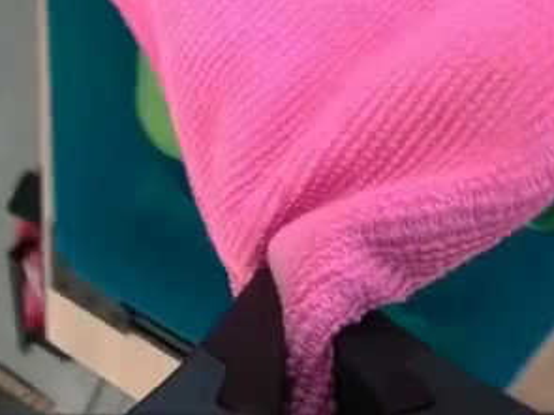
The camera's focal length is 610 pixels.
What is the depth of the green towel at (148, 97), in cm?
26.2
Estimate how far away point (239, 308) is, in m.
0.09
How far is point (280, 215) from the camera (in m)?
0.11
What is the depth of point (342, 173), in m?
0.10
